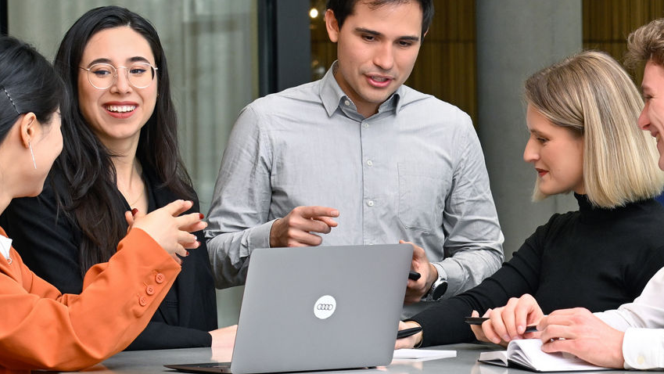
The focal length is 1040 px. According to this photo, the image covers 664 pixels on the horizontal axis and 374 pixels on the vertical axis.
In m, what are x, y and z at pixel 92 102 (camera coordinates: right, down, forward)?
(-0.57, -0.20, 2.52)

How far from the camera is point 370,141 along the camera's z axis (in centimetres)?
311

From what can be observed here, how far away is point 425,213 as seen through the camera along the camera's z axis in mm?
3103

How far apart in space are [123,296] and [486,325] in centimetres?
75

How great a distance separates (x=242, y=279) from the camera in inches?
115

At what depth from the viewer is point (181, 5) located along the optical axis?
4.01m

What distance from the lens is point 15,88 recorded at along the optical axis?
1.95m

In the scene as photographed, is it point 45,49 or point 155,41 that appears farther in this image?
point 45,49

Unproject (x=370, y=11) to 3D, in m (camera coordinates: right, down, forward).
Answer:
(0.11, -0.50, 2.93)

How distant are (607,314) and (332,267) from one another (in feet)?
2.24

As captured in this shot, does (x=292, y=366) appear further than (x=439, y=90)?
No

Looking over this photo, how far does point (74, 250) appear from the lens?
233cm

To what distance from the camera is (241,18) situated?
4089 mm

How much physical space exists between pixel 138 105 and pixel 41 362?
908 mm

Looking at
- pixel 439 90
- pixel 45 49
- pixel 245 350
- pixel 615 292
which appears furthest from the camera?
pixel 439 90

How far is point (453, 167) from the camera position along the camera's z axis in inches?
125

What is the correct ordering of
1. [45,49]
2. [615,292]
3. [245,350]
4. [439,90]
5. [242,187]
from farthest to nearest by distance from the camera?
[439,90] > [45,49] > [242,187] > [615,292] > [245,350]

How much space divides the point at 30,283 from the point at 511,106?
5834 mm

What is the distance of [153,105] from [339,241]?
29.4 inches

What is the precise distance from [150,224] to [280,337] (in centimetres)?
33

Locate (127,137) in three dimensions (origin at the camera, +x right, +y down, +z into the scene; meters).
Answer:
(-0.50, -0.12, 2.57)

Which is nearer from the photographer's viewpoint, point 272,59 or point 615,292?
point 615,292

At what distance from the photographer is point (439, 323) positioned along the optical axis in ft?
8.16
